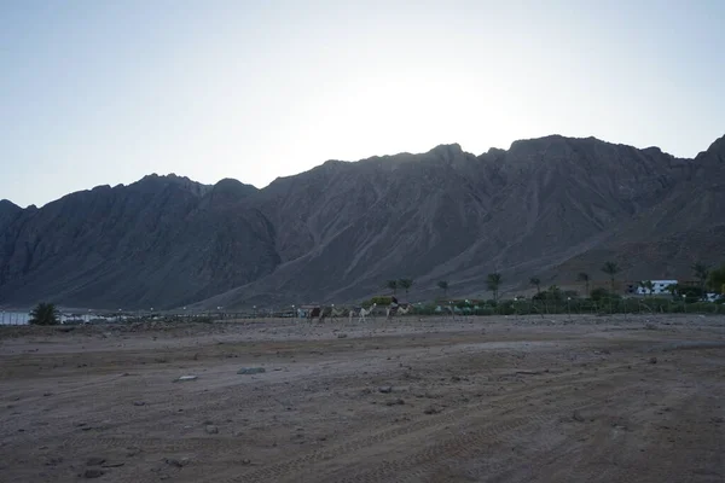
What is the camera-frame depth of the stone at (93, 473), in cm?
720.7
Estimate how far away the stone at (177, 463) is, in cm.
762.5
